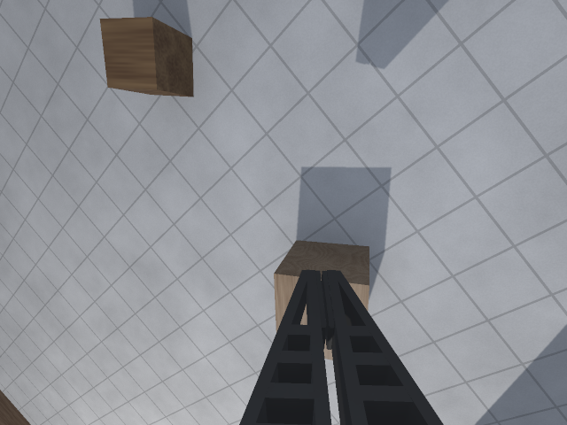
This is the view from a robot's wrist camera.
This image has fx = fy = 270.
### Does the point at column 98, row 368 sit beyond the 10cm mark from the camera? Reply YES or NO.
YES

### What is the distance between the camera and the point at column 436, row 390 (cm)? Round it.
20cm

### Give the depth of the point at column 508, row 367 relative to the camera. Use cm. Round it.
18cm

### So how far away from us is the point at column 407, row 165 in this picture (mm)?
161mm

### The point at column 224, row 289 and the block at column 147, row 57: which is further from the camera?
the point at column 224, row 289

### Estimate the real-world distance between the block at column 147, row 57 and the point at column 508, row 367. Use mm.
291mm

